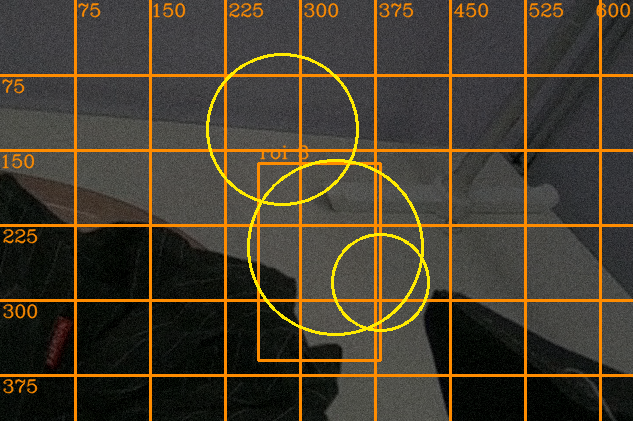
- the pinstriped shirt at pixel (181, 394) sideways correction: left by 2.4 centimetres
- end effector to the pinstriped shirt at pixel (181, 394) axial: 4.6 centimetres
